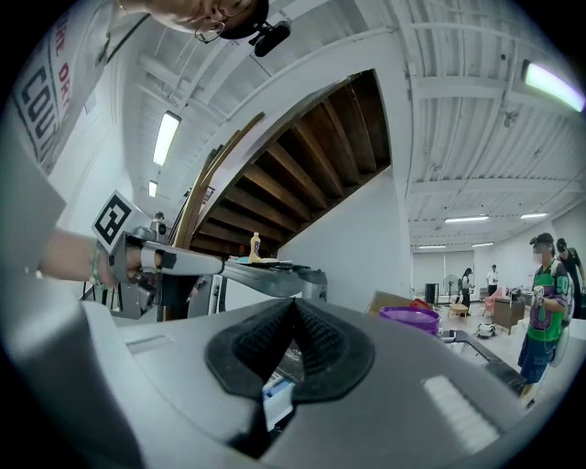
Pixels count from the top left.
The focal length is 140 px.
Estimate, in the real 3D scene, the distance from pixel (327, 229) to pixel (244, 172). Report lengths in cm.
125
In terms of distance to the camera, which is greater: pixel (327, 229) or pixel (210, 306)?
pixel (327, 229)
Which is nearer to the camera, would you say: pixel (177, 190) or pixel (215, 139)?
pixel (215, 139)
